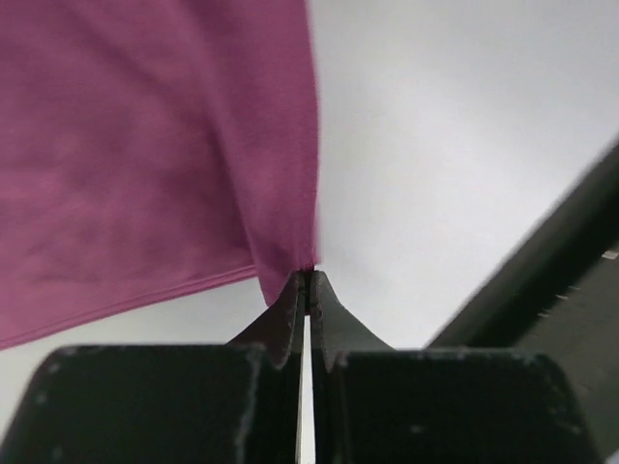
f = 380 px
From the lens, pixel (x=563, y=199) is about 8 inches away.
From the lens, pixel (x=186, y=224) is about 7 inches away.
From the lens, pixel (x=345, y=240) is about 8 inches away.
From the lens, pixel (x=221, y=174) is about 7 inches away.
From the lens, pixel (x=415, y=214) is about 8 inches away.
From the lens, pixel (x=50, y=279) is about 8 inches away.
